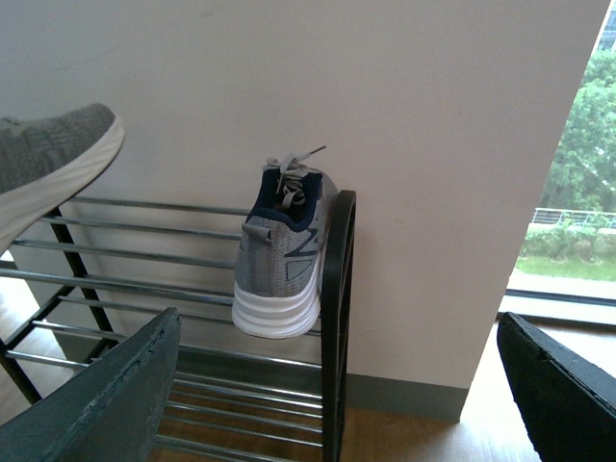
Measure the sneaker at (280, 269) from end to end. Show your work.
Actual size ≈ 18.2 cm
Edges: (270, 338), (297, 156)
Apparent size = sqrt((297 - 270)^2 + (338 - 156)^2) = 184 px
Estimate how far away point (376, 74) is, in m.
0.46
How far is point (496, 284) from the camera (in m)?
0.60
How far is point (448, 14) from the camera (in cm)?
41.9
